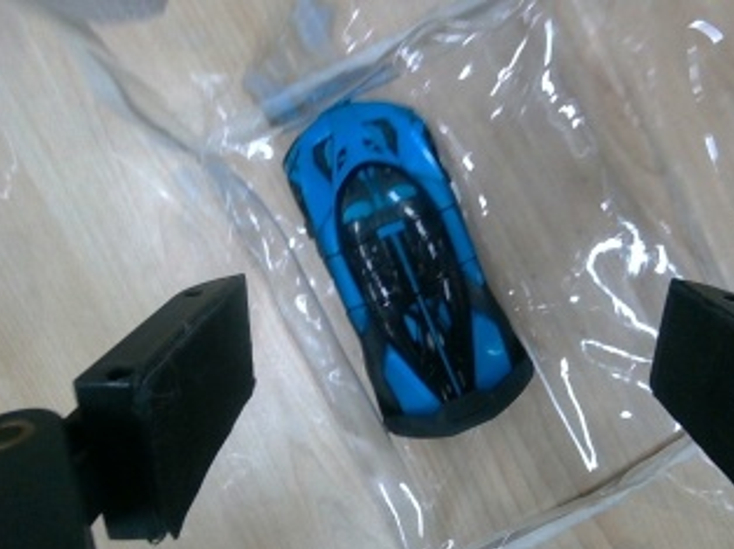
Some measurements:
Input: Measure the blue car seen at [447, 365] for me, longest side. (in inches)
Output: Roughly 5.9 in.
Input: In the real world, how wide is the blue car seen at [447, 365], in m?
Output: 0.061 m
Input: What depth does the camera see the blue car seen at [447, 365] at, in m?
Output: 0.217 m or so.
